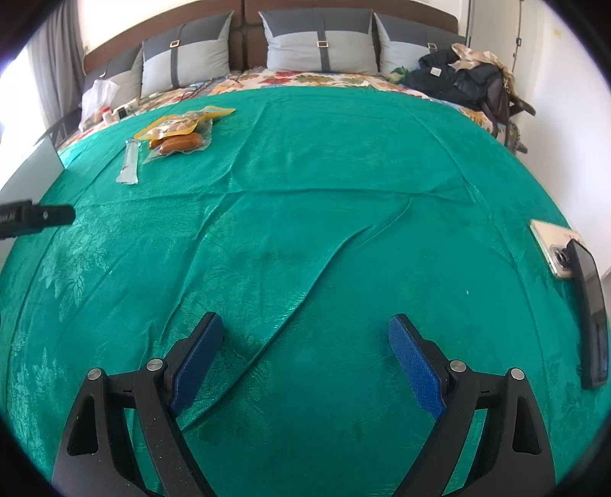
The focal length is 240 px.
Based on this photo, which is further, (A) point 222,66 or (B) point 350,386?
(A) point 222,66

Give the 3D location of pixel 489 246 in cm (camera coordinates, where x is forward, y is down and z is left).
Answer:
(14.8, -0.6, -15.2)

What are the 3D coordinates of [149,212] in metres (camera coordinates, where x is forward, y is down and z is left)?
(0.175, -0.036, 0.137)

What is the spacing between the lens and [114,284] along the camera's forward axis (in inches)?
5.15

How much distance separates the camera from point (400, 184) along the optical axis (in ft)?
0.620

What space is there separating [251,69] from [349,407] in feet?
4.557

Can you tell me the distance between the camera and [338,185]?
0.187m

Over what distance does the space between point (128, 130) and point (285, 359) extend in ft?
1.732

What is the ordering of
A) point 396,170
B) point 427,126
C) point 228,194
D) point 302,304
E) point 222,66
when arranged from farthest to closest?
point 222,66 > point 427,126 > point 396,170 > point 228,194 > point 302,304

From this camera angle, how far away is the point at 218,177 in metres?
0.199

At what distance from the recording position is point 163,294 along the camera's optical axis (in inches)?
5.02

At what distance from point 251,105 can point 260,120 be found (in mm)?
91

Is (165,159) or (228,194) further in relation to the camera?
(165,159)

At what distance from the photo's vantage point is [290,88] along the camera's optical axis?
405 mm

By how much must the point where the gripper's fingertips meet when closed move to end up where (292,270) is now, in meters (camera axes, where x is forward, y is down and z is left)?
(0.009, -0.026, 0.007)

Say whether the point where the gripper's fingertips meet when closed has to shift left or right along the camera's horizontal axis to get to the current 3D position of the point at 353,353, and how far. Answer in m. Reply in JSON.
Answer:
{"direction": "right", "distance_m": 0.024}

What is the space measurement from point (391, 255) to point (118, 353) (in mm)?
184

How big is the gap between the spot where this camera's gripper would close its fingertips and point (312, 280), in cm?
2.2

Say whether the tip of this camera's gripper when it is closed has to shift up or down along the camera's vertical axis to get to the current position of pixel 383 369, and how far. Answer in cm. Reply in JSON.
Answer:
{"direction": "down", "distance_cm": 2.1}

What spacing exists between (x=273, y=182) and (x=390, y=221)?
9.9 cm

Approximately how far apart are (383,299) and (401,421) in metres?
0.068

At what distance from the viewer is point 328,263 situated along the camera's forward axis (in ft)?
0.463

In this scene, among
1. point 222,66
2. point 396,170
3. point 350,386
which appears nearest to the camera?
point 350,386

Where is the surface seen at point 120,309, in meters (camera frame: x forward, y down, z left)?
(0.120, 0.037, 0.122)

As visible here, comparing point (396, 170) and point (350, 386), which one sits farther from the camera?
point (396, 170)

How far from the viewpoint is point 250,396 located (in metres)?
0.095

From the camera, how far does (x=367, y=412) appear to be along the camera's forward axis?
9.0 cm
